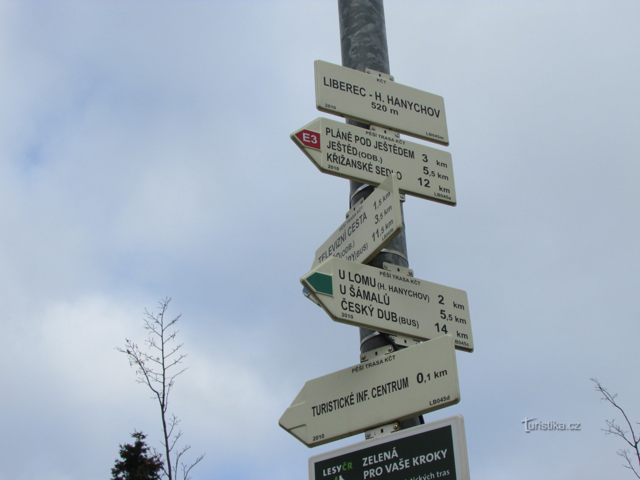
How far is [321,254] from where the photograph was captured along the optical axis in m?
4.41

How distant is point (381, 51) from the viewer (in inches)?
179

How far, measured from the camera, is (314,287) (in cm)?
339

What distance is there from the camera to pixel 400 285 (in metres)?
3.72

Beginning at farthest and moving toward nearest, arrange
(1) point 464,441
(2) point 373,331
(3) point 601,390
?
(3) point 601,390 → (2) point 373,331 → (1) point 464,441

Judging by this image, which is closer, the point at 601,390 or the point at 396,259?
the point at 396,259

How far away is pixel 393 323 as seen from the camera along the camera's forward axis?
3.58m

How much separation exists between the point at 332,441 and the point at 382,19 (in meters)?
2.77

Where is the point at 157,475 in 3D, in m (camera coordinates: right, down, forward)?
(-3.88, 5.60, 15.93)

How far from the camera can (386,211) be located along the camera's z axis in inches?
142

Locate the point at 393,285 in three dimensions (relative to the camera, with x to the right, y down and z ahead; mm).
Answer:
(408, 250, 3697)

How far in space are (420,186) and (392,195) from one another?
0.60m

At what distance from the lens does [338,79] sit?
4281mm

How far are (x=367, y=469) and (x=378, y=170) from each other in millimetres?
1734

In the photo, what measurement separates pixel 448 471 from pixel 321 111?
2279mm

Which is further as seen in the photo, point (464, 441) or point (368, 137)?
point (368, 137)

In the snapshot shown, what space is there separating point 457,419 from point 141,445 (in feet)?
64.4

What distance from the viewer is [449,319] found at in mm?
3869

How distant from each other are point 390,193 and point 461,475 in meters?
1.49

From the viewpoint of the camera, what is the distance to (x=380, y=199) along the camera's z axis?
373cm

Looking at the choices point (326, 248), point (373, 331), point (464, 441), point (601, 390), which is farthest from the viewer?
point (601, 390)

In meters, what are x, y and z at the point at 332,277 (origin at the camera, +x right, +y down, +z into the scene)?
(0.06, 0.20, 3.48)
